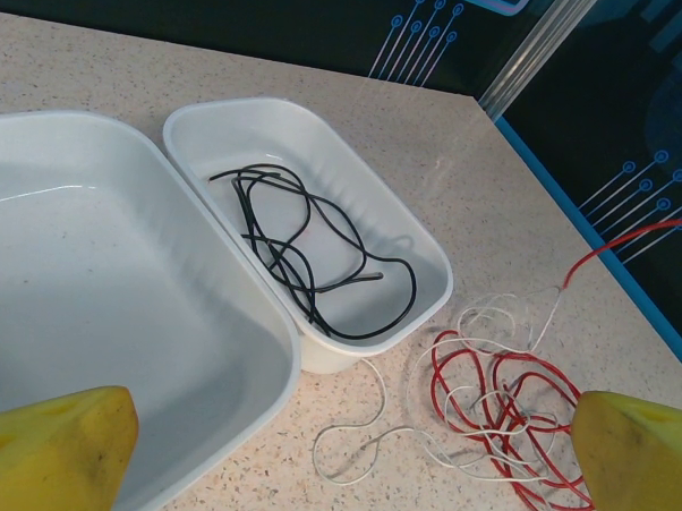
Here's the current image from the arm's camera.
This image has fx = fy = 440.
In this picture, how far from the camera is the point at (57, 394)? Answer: 25.0 cm
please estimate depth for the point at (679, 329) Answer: 61.1 cm
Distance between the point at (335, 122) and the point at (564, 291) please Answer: 35.0 cm
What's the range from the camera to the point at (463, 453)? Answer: 34.1 cm
